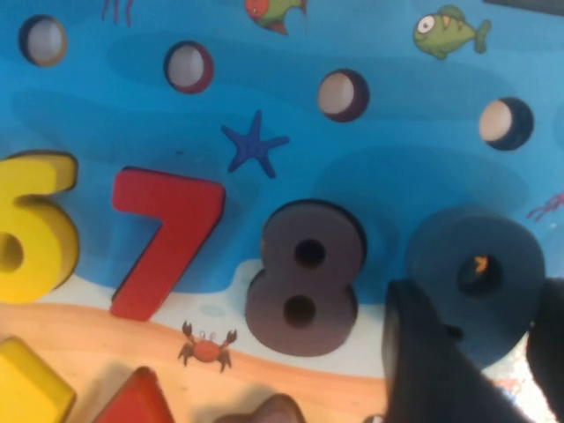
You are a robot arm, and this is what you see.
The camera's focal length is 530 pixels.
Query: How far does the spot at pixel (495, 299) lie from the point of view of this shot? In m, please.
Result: About 0.115 m.
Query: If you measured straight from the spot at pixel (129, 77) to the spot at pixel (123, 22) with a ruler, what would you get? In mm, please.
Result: roughly 13 mm
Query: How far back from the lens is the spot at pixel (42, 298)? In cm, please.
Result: About 14.7 cm.
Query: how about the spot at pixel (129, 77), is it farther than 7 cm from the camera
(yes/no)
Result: yes
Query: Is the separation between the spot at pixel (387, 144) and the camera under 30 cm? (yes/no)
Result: yes
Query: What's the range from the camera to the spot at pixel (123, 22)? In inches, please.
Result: 5.3 in from the camera.
